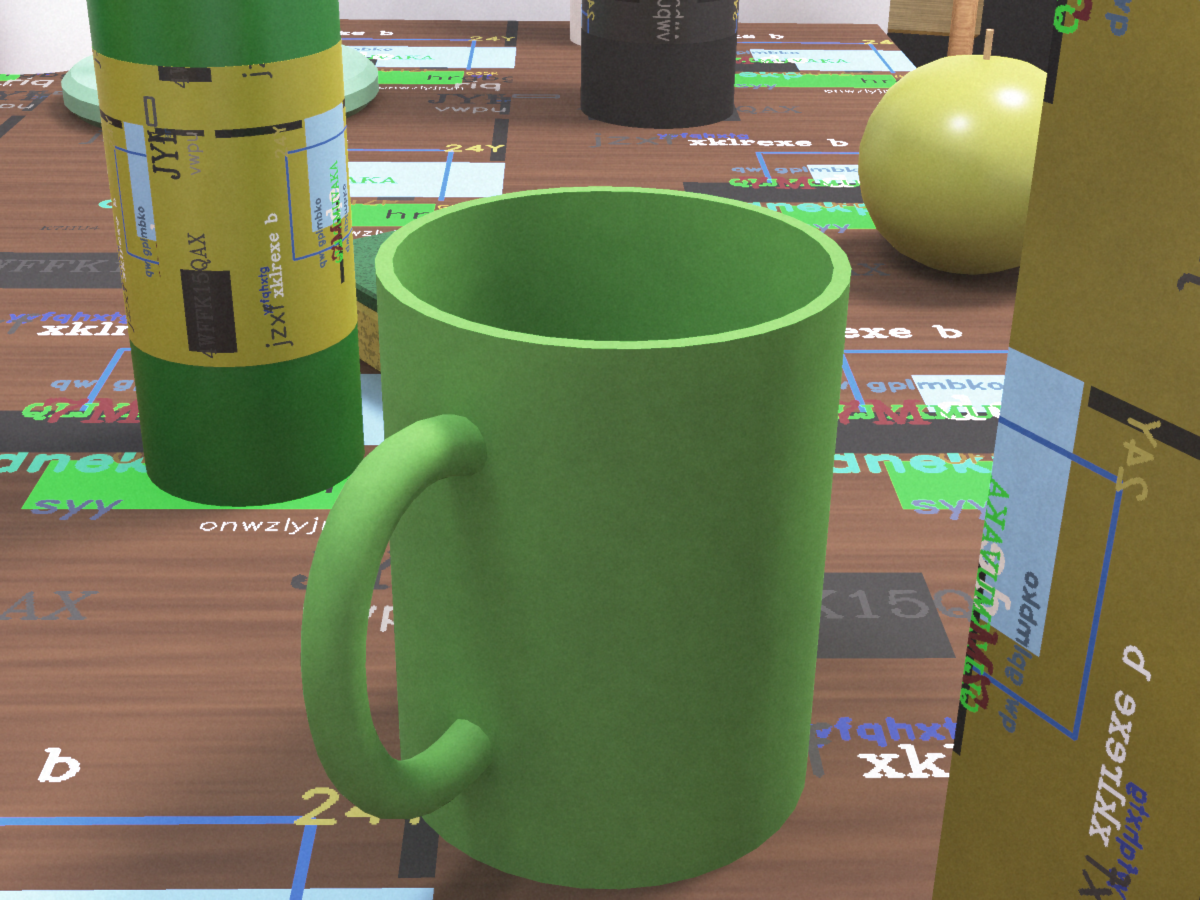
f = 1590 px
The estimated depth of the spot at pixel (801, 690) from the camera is 296 mm.
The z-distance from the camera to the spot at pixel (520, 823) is 287 mm.
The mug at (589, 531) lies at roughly 257 mm from the camera.
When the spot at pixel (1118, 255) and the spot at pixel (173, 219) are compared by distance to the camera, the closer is the spot at pixel (1118, 255).
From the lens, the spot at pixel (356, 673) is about 244 mm away.
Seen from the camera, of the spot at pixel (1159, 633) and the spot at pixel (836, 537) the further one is the spot at pixel (836, 537).
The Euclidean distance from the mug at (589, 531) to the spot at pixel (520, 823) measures 63 mm.
